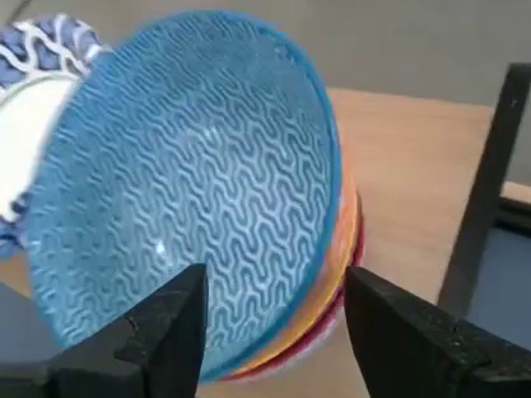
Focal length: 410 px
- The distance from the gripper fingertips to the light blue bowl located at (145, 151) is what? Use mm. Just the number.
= 99
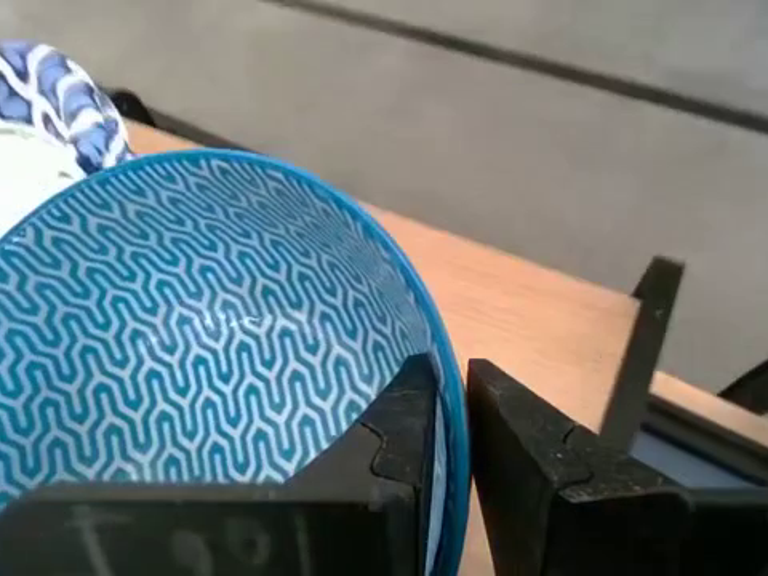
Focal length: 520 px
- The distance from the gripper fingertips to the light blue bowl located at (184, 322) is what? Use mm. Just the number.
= 75
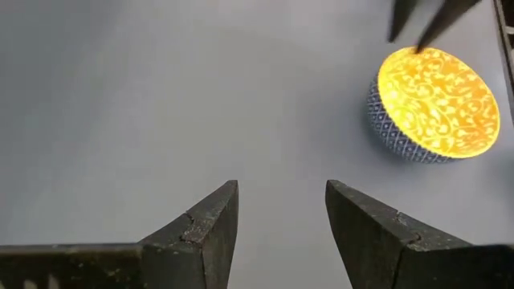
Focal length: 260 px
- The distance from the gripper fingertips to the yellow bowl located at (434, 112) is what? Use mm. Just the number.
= 254
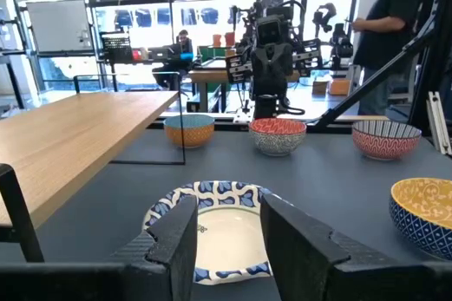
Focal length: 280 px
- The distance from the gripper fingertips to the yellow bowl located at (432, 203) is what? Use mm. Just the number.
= 395
